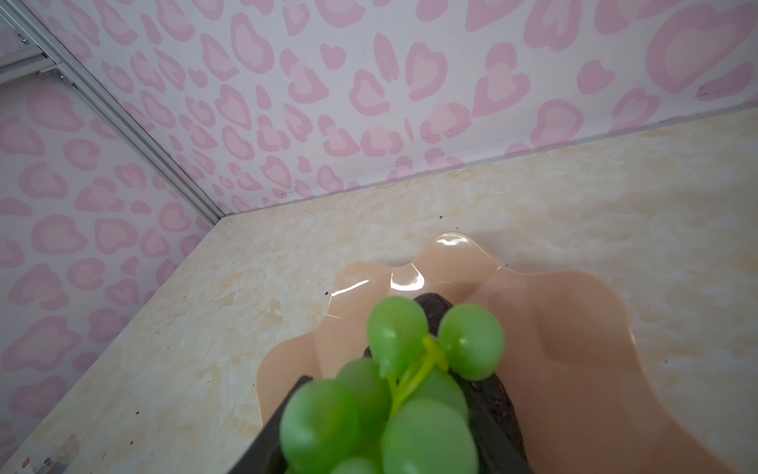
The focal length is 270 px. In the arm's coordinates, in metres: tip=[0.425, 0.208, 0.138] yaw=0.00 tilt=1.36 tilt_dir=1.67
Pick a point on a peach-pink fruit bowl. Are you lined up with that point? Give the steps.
Peach-pink fruit bowl: at (575, 328)
Where the gripper would land if lowered straight down: (460, 470)
Gap right in the picture ≈ 0.089 m
Gap up in the picture ≈ 0.043 m
Picture right, in the arm's axes = (cos(yaw), sin(yaw)) = (cos(0.00), sin(0.00)) = (1.000, 0.000)
Picture up, in the arm's axes = (-sin(yaw), cos(yaw)) = (0.000, 1.000)
Move = gap right × picture right + gap up × picture up = 0.089 × (1.000, 0.000) + 0.043 × (0.000, 1.000) = (0.089, 0.043) m
New position = tip + move = (0.425, 0.208) + (0.089, 0.043) = (0.514, 0.251) m
Length of the move = √(0.089² + 0.043²) = 0.099 m
Lined up (within 0.02 m)? 0.099 ≥ 0.02, so no
